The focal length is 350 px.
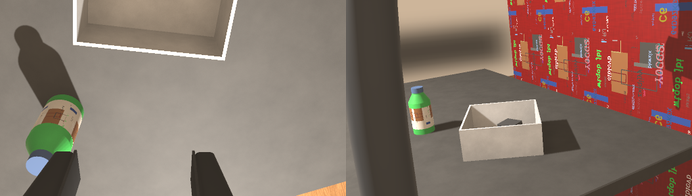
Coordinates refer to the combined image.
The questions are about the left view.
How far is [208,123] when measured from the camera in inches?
20.90

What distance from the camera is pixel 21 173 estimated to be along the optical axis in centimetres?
56.7

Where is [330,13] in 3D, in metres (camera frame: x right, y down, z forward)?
(0.205, -0.110, 0.451)

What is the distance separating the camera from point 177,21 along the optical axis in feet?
1.466

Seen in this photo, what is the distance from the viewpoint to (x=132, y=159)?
22.07 inches

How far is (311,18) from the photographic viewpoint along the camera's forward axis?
453 mm

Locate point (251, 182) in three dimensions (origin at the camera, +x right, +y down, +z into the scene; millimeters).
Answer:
(132, 141, 593)

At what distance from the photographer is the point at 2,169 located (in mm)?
562

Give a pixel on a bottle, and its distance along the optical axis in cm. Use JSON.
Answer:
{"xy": [53, 131], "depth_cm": 42.5}

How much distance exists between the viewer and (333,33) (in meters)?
0.465

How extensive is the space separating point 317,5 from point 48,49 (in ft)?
1.169

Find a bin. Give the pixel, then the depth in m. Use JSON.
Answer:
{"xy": [167, 7], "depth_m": 0.437}

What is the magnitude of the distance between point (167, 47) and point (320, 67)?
231mm

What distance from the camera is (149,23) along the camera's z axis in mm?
447
